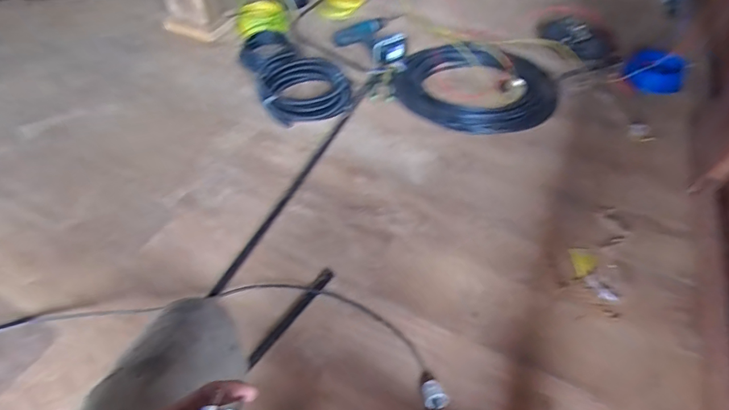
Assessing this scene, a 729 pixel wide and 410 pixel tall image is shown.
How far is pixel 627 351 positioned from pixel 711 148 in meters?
0.599

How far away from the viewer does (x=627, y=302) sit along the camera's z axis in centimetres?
87.9

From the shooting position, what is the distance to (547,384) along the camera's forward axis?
0.778 meters

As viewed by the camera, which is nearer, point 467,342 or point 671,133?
point 467,342

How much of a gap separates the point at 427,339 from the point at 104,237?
752mm

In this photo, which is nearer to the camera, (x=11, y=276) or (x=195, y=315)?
(x=195, y=315)

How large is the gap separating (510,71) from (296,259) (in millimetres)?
909

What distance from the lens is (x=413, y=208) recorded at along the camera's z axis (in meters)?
1.028

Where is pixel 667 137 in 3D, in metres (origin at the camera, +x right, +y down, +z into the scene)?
(0.960, -0.214, 1.324)

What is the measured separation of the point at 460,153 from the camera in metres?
1.147

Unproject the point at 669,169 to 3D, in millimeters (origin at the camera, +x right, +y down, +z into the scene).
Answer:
(931, -109, 1276)

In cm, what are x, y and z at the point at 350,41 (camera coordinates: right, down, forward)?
(-4.8, -55.8, 142.5)

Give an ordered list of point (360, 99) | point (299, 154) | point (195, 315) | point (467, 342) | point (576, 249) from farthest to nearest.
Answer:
1. point (360, 99)
2. point (299, 154)
3. point (576, 249)
4. point (467, 342)
5. point (195, 315)

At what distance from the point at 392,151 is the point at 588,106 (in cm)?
61.8

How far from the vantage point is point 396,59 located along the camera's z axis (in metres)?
1.372

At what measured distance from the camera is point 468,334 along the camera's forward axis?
2.751 feet

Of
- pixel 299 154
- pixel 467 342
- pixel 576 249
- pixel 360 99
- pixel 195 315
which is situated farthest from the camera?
pixel 360 99

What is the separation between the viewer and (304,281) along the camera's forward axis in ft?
2.954

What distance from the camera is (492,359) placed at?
809 millimetres

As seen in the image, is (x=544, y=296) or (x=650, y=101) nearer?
(x=544, y=296)

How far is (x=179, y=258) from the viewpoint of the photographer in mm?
917

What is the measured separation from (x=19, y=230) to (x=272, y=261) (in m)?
0.555

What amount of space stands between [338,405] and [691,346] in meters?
0.692
